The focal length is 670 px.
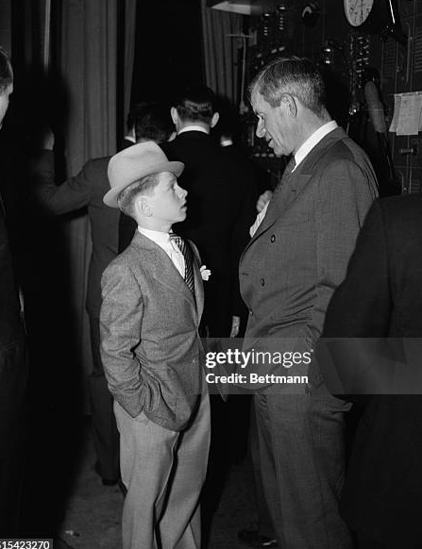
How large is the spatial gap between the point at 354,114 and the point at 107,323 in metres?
1.93

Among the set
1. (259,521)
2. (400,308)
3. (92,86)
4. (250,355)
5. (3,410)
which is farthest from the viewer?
(92,86)

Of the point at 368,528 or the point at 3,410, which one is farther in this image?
the point at 3,410

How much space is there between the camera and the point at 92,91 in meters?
4.20

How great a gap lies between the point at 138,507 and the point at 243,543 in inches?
33.8

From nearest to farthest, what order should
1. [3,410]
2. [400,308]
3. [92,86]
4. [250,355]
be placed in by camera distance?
[400,308]
[3,410]
[250,355]
[92,86]

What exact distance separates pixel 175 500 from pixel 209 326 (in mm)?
1122

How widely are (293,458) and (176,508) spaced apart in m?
0.48

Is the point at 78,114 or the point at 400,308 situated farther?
the point at 78,114

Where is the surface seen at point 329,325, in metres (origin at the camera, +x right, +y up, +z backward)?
(0.27, -0.12, -1.50)

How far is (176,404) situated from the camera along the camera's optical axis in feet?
7.13

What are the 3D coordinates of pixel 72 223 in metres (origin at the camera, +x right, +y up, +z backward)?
(-0.89, 0.33, -4.28)

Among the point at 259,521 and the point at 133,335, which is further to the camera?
the point at 259,521

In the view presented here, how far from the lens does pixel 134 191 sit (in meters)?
2.19

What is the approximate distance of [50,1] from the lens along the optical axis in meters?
3.74

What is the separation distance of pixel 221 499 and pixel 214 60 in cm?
308

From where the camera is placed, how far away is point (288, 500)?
217cm

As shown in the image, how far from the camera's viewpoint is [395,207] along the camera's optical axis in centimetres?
136

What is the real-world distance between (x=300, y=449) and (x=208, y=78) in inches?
132

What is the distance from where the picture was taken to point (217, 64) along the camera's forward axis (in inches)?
190

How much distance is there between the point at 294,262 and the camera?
2.11 meters

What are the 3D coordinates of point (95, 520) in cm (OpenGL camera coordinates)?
(-52, -112, -304)

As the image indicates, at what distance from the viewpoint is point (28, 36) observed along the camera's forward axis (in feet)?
12.1
